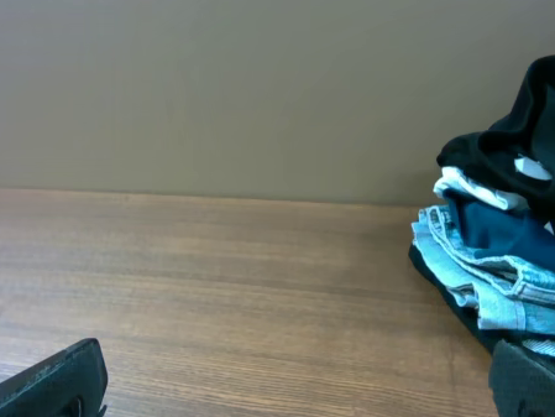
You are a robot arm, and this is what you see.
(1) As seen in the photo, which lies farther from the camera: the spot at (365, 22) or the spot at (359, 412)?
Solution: spot at (365, 22)
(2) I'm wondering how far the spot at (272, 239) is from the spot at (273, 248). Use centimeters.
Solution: 2.3
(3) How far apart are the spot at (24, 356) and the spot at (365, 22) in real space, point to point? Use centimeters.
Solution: 51.8
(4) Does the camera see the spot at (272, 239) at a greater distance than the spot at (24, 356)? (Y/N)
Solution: Y
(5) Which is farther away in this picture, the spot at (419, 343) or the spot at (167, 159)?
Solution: spot at (167, 159)
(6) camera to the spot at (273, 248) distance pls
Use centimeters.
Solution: 51.3
